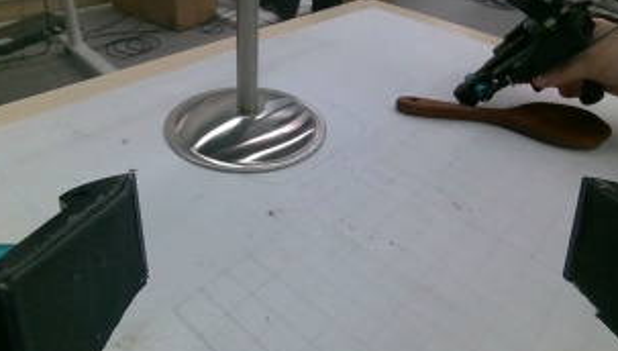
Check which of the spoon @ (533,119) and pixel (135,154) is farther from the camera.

the spoon @ (533,119)

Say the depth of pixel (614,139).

46.2 centimeters

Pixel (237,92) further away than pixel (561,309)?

yes

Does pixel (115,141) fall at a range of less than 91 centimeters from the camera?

yes

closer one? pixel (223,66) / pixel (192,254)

pixel (192,254)

